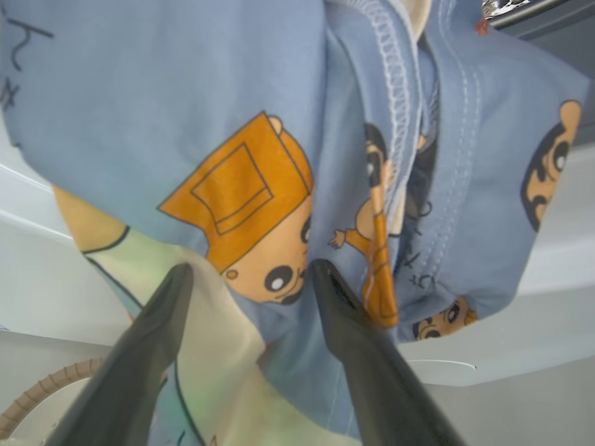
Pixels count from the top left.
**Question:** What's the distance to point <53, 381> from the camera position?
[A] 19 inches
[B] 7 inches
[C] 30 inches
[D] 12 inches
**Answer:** B

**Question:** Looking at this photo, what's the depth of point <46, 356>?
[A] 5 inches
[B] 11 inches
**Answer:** B

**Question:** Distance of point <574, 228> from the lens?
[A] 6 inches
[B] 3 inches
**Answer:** A

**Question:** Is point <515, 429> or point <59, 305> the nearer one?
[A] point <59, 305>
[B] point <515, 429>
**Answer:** A

